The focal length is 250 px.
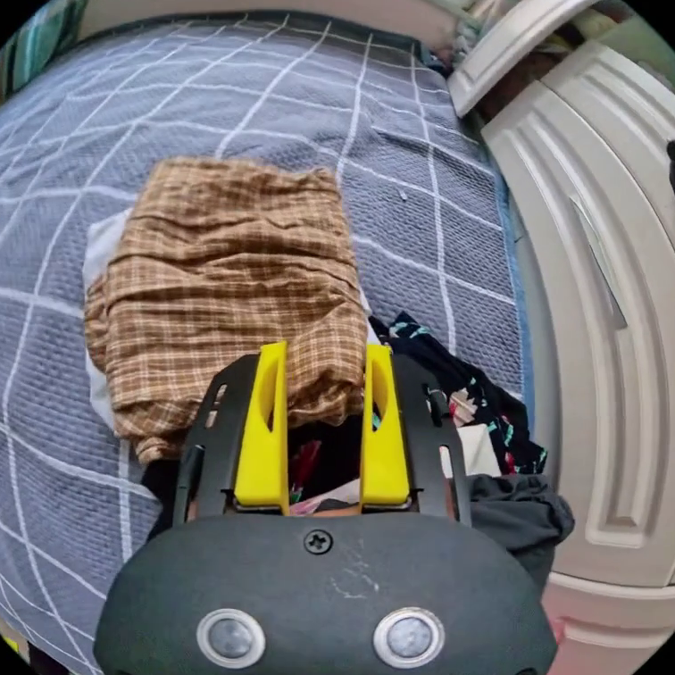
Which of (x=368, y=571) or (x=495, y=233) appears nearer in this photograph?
(x=368, y=571)

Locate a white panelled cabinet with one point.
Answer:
(620, 345)

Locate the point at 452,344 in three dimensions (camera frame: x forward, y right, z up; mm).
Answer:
(320, 156, -8)

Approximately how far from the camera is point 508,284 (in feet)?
1.254

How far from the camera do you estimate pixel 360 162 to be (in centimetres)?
37.2

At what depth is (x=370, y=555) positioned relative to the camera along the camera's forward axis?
0.040 metres

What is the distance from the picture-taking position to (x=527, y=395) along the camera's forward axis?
31.4 centimetres

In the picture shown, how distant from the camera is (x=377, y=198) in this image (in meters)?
0.356

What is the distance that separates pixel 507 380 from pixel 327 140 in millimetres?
490

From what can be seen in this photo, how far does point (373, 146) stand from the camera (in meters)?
0.396

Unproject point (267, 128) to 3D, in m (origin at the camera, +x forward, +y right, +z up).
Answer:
(0.332, -0.118, 0.357)

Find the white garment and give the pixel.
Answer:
[99,251]

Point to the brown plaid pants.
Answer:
(227, 282)

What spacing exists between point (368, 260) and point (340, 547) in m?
0.313

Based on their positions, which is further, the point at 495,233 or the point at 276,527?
the point at 495,233

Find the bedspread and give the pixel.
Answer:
(5, 416)

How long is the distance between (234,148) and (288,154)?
8.5 centimetres

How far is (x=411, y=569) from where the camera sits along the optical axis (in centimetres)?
3.7

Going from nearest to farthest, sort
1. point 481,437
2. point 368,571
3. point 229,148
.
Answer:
point 368,571 < point 481,437 < point 229,148

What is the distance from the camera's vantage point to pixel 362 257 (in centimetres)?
31.4

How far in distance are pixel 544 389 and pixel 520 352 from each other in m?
0.076
